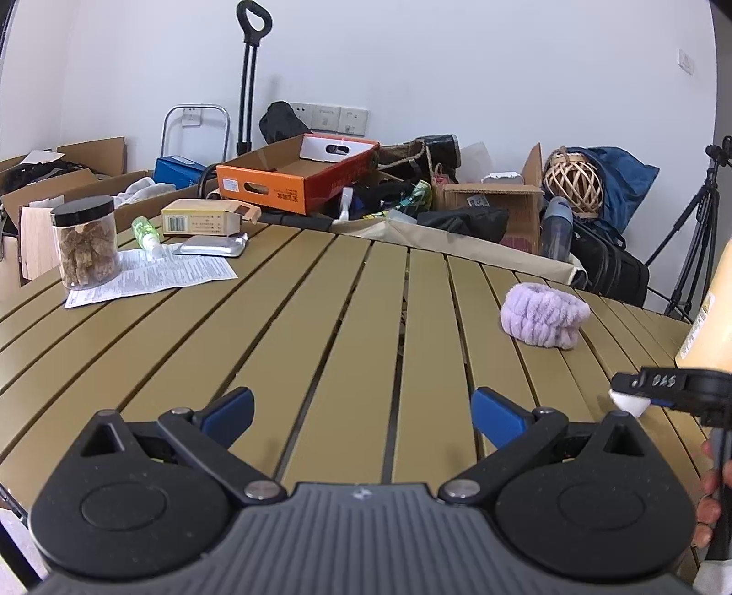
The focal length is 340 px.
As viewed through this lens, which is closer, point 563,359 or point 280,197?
point 563,359

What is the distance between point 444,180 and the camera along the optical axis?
0.827 metres

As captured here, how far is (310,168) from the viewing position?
31.80 inches

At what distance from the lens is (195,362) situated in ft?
0.782

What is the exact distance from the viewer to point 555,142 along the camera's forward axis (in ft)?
2.894

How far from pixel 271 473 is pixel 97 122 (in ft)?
5.402

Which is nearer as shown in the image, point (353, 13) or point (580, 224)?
point (580, 224)

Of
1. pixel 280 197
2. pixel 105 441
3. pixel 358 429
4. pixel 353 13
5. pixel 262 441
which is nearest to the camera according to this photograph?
pixel 105 441

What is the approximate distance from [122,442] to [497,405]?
120 mm

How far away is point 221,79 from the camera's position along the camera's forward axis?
3.019 feet

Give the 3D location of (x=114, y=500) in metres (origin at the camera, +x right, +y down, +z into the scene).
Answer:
(-0.048, 0.038, 0.045)

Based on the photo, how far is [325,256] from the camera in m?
0.466

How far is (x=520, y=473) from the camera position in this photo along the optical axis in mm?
65

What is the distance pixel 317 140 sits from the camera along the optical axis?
0.840m

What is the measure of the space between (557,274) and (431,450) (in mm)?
502

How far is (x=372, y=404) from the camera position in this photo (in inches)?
9.17

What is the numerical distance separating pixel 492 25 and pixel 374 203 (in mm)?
782

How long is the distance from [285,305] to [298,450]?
7.03 inches

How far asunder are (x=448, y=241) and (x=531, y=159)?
0.379 m

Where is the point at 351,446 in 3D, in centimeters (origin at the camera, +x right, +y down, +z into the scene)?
(-0.8, 8.6, 19.7)

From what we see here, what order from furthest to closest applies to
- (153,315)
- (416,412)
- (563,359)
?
(563,359)
(153,315)
(416,412)

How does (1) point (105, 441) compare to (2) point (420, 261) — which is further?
(2) point (420, 261)

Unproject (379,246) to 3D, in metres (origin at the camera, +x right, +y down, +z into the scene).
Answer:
(0.025, -0.092, 0.529)
